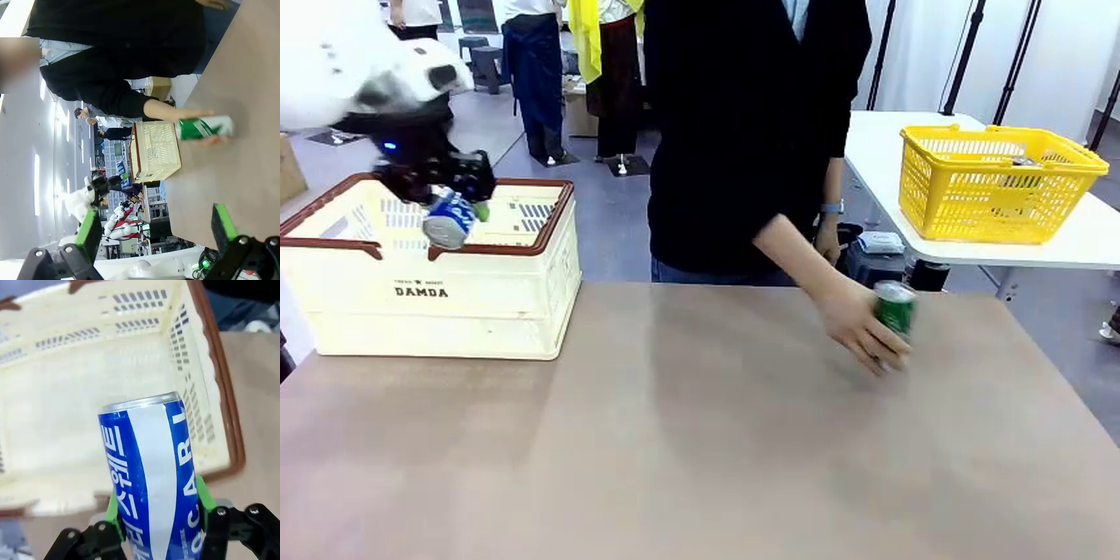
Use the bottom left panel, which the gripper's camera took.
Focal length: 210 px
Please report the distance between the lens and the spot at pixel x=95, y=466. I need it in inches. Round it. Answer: Around 15 in.
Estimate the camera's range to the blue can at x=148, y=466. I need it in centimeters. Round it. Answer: The depth is 10 cm.
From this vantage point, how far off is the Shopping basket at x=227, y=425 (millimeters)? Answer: Roughly 211 mm from the viewpoint.
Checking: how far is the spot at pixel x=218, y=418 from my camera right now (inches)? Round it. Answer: Depth: 9 in.
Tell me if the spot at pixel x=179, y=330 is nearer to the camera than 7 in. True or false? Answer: False.
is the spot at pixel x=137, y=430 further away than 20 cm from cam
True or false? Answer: False.
